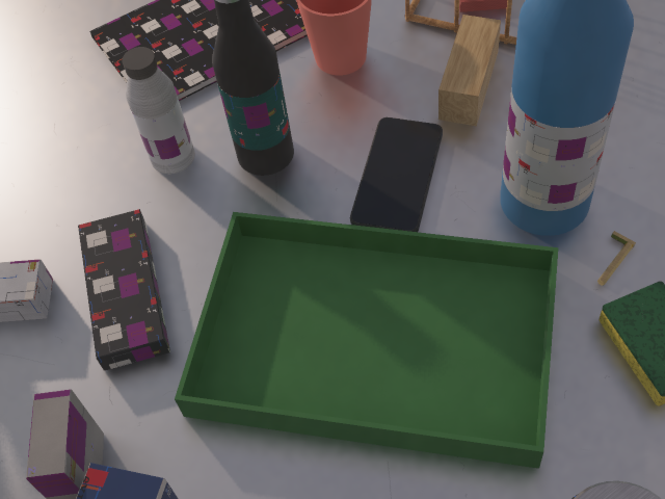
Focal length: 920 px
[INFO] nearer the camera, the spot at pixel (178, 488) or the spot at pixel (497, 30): spot at pixel (178, 488)
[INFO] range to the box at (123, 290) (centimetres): 85.7
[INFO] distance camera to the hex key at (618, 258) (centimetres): 85.2
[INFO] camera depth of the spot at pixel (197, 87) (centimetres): 102.6
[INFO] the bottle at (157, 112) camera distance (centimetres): 88.9
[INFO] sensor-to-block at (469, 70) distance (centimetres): 95.0
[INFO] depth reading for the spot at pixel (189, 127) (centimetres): 99.9
